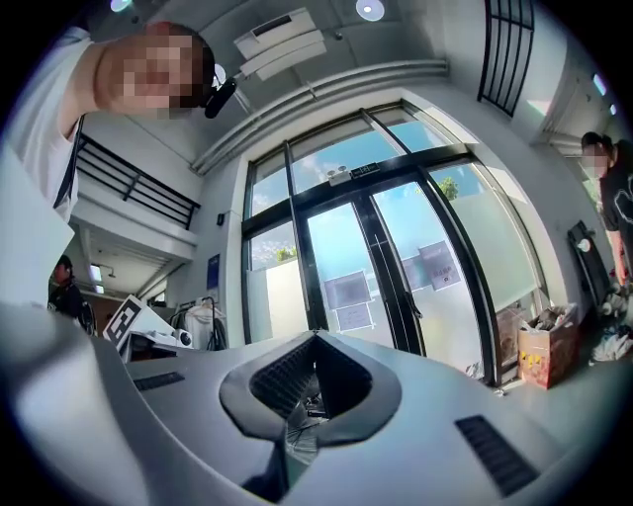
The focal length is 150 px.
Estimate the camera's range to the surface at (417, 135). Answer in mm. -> About 1799 mm.
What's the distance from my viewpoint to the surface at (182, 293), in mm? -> 1999 mm from the camera.
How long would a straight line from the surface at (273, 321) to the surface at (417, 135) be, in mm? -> roughly 3543 mm
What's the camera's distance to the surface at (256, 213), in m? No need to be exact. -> About 2.15 m from the camera.
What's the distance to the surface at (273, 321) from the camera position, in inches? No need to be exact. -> About 65 in from the camera.
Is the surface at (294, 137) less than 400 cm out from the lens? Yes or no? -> Yes
